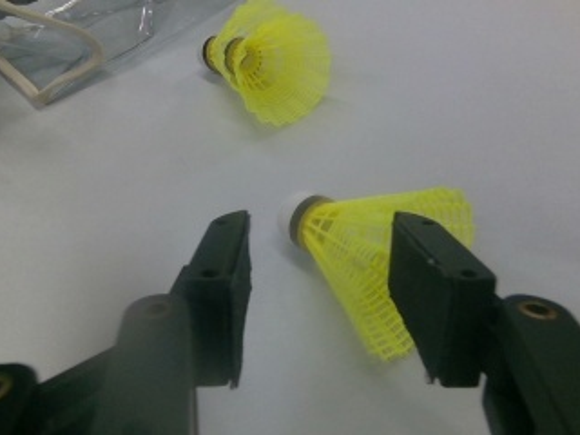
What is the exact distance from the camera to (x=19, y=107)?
0.332m

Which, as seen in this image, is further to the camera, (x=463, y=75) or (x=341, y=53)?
(x=341, y=53)

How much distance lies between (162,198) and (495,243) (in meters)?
0.178

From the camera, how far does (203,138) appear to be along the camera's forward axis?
26.0 cm

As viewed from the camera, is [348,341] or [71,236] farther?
[71,236]

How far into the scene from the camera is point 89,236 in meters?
0.224

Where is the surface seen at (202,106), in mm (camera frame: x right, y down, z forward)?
(-64, -81, 284)

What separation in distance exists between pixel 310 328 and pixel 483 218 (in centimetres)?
9.6

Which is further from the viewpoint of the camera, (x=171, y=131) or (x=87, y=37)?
(x=87, y=37)

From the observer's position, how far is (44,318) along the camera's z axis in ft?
0.641

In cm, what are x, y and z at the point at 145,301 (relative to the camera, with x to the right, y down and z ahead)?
(-2.6, 1.5, 7.1)

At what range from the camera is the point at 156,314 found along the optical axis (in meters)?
0.068

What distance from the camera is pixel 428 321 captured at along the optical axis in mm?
79

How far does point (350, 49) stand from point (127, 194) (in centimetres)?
19.1

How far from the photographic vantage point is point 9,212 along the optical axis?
0.250m

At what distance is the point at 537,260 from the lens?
0.552 ft
